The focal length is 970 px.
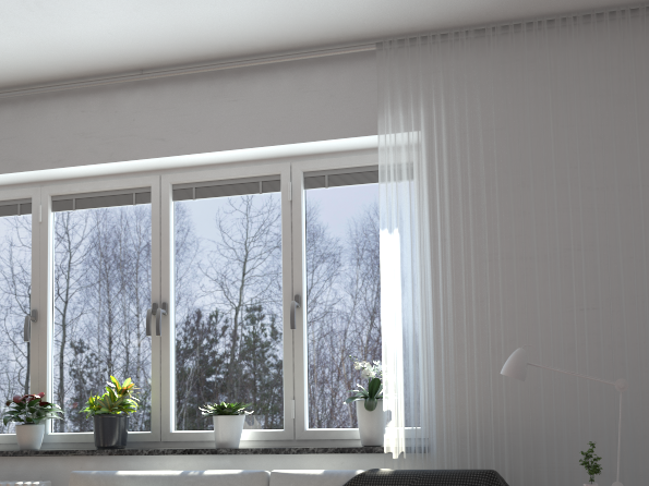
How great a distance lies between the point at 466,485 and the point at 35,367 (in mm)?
2657

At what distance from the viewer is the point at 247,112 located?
5.02 m

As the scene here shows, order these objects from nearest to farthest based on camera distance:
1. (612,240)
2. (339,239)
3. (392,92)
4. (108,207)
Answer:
(612,240) → (392,92) → (339,239) → (108,207)

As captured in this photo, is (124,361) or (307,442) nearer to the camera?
(307,442)

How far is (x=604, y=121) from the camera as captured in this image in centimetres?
436

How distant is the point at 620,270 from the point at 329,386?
158 cm

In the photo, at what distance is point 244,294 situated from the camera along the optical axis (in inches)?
202

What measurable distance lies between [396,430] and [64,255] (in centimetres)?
226

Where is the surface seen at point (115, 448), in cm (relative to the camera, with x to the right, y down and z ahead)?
(-109, 107, 500)

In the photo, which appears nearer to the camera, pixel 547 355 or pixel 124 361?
pixel 547 355

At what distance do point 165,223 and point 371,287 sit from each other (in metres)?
1.22

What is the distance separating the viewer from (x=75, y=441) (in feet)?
17.3

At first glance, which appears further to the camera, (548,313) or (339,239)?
(339,239)

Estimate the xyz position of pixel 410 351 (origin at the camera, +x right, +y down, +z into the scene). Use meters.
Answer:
(0.40, 0.51, 4.47)

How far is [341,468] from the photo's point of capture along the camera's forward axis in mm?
4558

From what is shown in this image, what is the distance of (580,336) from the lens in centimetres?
421

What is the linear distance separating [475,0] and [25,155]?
2.60 meters

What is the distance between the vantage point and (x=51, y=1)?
436 centimetres

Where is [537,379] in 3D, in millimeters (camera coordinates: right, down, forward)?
(949, 609, 4248)

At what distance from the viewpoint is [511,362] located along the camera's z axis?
152 inches

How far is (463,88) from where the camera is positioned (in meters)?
4.57

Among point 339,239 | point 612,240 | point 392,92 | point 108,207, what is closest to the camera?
point 612,240

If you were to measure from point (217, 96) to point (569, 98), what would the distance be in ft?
5.90
